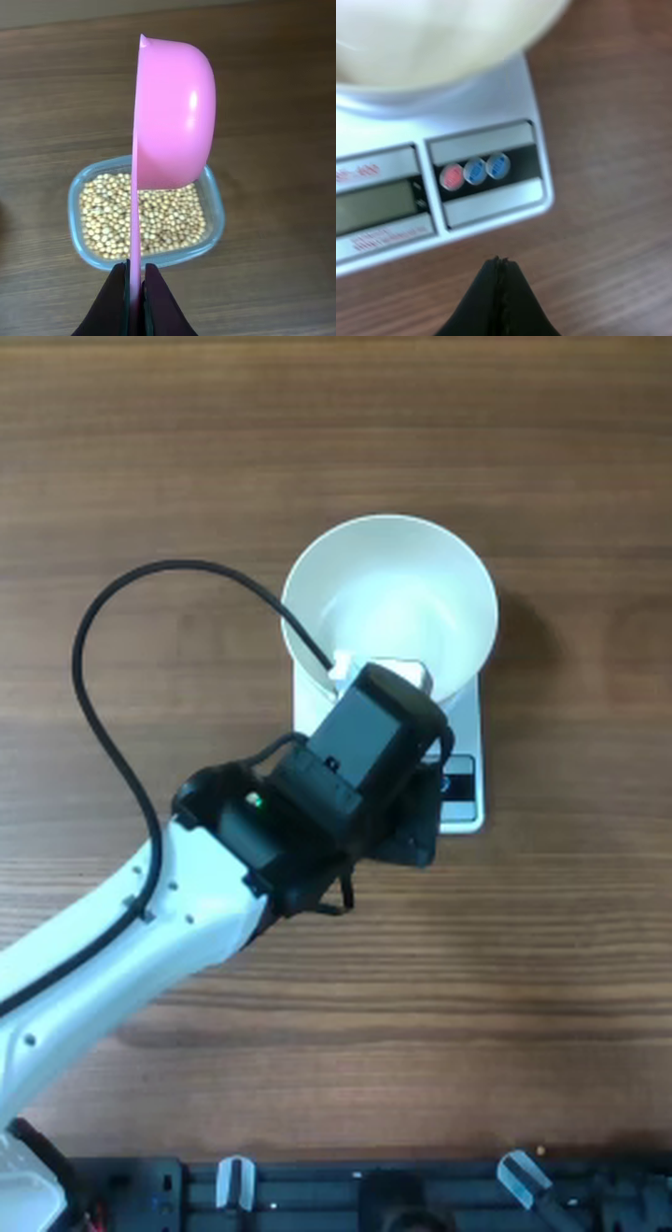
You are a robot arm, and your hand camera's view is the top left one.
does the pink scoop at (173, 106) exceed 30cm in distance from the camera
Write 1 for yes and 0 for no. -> 0
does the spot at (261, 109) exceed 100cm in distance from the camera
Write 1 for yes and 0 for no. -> 0
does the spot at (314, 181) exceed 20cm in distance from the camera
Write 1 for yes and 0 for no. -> 1
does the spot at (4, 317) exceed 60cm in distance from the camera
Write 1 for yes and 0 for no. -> 0
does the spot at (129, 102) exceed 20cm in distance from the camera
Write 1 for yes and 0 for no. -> 1
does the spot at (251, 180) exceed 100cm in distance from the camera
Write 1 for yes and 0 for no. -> 0
